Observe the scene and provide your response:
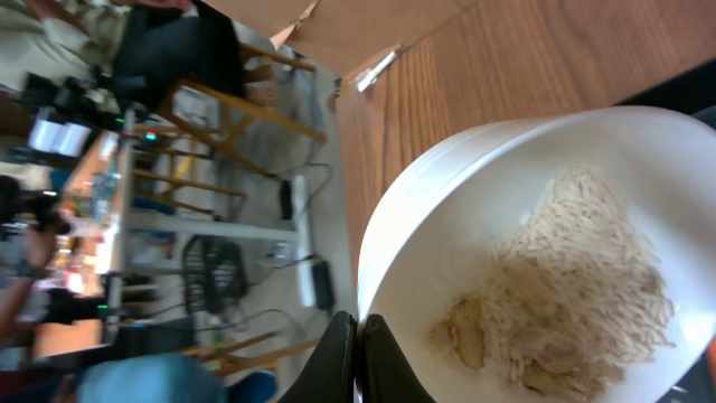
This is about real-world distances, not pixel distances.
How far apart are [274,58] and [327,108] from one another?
0.365 meters

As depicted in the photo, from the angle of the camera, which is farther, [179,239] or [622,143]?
[179,239]

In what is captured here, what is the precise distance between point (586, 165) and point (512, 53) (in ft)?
0.772

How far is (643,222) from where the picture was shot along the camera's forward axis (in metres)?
0.106

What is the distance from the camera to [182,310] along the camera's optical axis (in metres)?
2.383

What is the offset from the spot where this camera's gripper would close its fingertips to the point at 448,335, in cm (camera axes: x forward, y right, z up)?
(2.8, 3.1, -1.1)

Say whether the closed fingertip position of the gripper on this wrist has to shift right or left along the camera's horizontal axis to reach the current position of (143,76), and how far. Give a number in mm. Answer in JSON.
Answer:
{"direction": "left", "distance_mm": 676}

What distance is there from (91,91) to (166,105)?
305mm

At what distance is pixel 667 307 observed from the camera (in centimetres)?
10.8

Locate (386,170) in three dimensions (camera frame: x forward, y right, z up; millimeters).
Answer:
(381, 29, 33)

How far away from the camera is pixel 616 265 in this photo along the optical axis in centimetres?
11.2

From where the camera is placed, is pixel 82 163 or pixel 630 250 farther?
pixel 82 163

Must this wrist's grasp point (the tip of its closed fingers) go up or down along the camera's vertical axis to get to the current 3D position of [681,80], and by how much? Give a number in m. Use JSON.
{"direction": "up", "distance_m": 0.105}

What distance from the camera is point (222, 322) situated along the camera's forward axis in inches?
89.83

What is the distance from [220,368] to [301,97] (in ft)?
4.523

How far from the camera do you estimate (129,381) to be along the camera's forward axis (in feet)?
3.174

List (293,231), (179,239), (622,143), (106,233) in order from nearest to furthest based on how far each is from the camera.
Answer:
(622,143)
(106,233)
(293,231)
(179,239)

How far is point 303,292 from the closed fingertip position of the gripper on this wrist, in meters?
1.717

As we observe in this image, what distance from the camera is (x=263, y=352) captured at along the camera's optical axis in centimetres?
191.6

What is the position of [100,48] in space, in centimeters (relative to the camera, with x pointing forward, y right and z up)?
(112.6, -81.1, 48.2)

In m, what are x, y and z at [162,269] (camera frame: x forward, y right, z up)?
(2.527, -1.372, -0.466)

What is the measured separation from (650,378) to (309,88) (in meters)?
1.995

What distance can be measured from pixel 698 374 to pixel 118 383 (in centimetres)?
120.5

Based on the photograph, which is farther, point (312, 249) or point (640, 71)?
point (312, 249)

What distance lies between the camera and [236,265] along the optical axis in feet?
7.062

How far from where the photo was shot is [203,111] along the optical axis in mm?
2124

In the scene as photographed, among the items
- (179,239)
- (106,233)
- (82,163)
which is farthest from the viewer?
(179,239)
